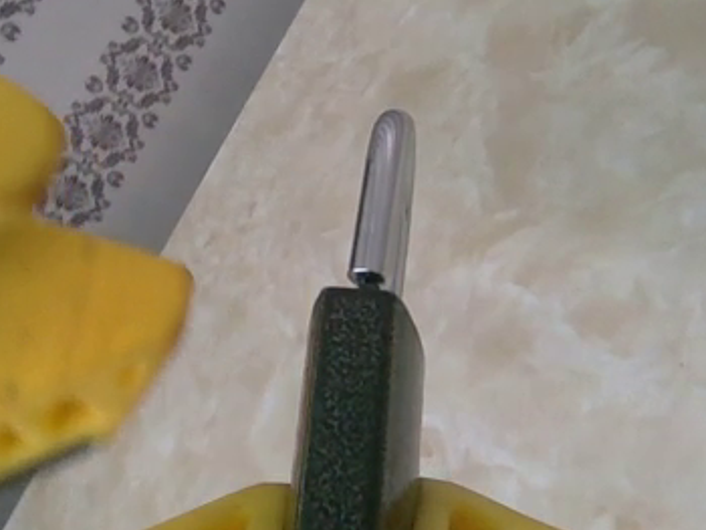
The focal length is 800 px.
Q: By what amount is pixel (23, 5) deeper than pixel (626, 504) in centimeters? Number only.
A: 35.7
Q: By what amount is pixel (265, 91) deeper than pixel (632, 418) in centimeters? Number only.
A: 36.1
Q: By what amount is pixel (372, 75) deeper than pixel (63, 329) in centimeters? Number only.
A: 37.4
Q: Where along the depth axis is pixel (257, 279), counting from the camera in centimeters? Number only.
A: 50.0
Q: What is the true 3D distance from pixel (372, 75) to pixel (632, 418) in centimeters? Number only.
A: 30.9
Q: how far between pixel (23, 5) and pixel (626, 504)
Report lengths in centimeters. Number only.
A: 57.5
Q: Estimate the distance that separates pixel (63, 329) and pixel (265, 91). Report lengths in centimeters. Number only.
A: 51.5
